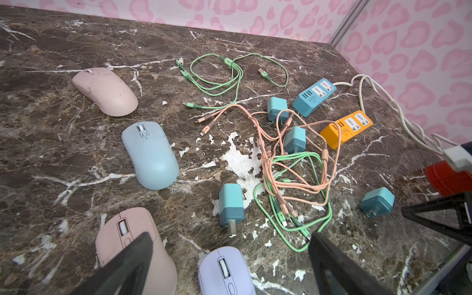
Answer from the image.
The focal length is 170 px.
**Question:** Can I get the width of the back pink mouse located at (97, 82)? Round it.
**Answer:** Maybe 6 centimeters.

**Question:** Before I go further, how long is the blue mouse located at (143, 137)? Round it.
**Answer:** 11 centimeters end to end.

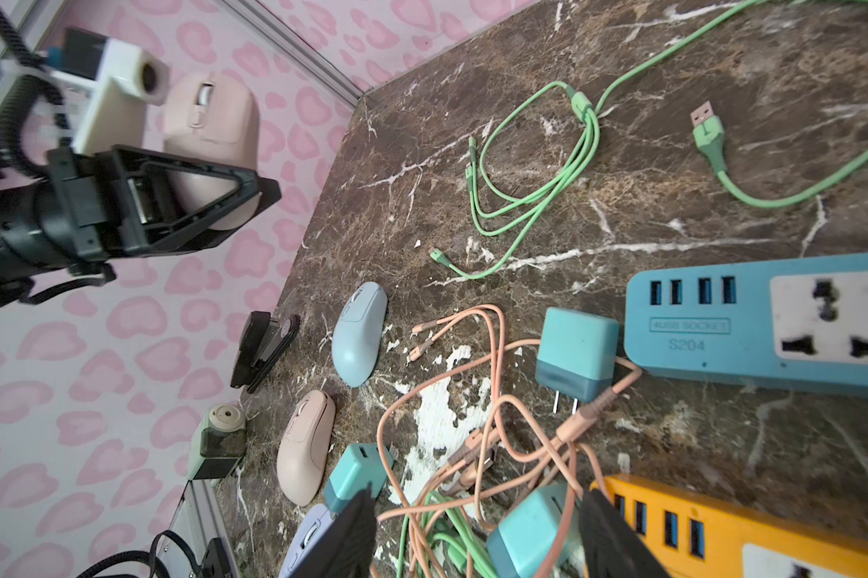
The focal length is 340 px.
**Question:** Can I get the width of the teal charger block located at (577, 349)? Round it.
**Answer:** Maybe 4 centimeters.

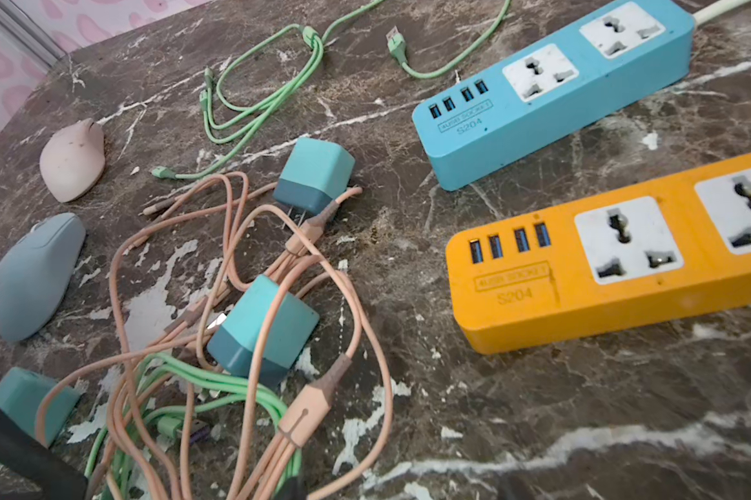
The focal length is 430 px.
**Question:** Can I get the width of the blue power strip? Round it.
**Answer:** Maybe 6 centimeters.

